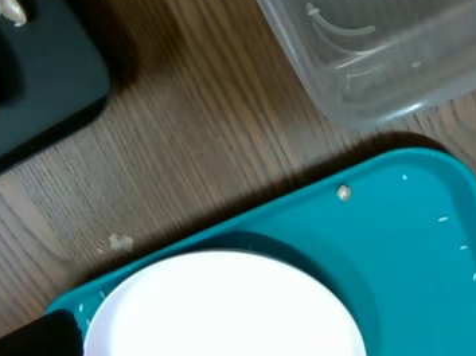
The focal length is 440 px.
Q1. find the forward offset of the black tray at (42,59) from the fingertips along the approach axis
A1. around 17 cm

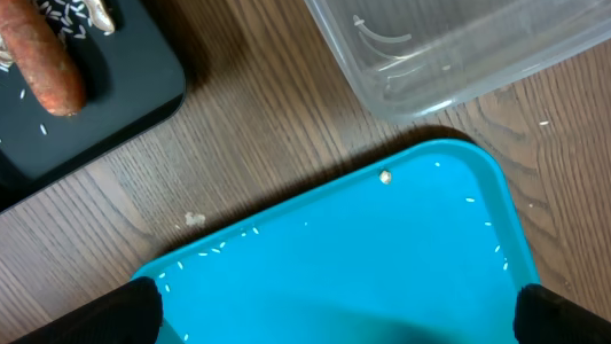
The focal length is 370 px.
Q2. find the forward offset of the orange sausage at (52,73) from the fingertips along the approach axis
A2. around 15 cm

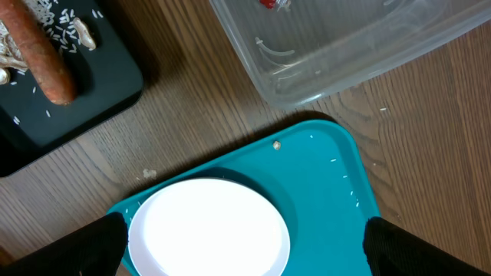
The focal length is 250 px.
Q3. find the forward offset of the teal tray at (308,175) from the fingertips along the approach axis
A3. around 17 cm

